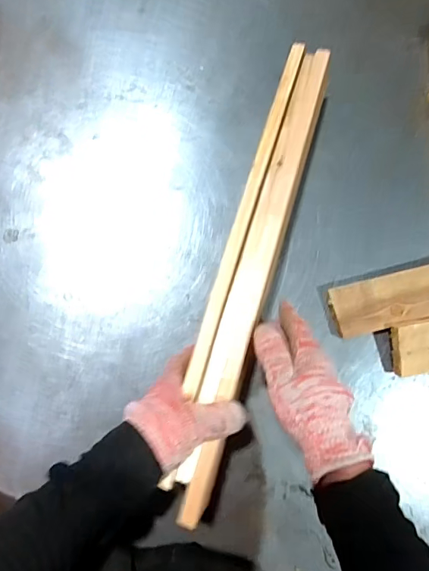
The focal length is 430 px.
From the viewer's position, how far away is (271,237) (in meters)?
0.425

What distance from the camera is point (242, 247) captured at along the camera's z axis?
429 mm

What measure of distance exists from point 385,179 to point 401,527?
39.2 centimetres

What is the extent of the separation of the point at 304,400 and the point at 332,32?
45.7 cm

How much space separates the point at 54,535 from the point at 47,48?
1.696 ft

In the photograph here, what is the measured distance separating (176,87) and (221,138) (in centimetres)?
8.6

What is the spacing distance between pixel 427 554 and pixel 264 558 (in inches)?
8.14

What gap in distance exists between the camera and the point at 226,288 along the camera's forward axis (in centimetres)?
42.0

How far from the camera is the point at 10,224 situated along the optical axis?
0.493m

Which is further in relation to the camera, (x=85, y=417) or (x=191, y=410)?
(x=85, y=417)

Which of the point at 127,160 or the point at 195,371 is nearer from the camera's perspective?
the point at 195,371

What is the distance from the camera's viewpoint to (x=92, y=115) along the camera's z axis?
51.3cm

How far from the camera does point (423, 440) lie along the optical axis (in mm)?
506

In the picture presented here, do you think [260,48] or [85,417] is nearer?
[85,417]

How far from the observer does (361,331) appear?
1.658ft

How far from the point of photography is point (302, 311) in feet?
1.669

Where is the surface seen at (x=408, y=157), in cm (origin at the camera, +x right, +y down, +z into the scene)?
(24.6, -16.2, 54.6)

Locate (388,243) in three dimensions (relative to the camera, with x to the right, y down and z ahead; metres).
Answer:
(0.213, -0.052, 0.526)

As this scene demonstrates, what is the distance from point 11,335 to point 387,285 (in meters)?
0.435

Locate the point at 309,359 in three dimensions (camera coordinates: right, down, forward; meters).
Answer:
(0.085, 0.066, 0.383)

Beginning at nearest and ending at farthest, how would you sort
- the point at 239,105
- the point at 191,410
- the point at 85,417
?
1. the point at 191,410
2. the point at 85,417
3. the point at 239,105

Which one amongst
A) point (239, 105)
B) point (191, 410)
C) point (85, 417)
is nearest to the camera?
point (191, 410)

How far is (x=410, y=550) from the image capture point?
12.62 inches
